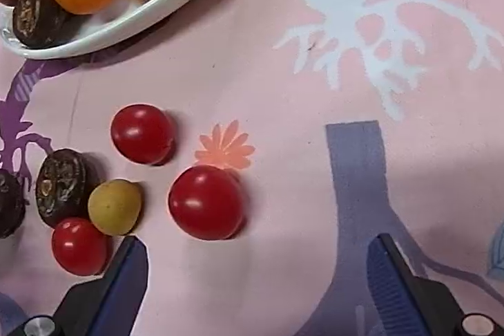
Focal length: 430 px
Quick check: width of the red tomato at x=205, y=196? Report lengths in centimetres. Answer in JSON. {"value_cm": 3.2}
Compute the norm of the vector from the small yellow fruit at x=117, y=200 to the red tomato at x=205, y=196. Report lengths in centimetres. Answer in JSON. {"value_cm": 5.0}
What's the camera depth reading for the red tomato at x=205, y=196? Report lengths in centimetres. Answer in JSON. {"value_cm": 16.9}
